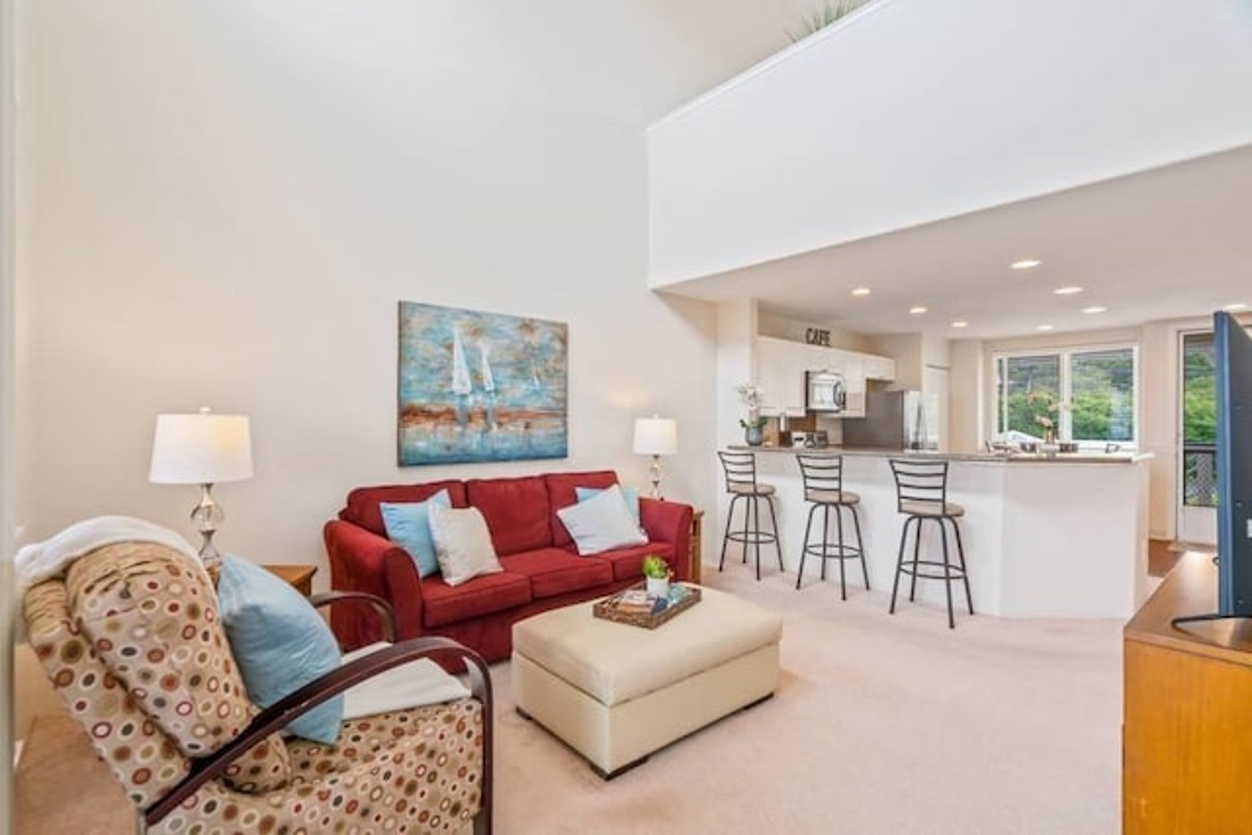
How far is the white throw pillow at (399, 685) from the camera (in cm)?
176.7
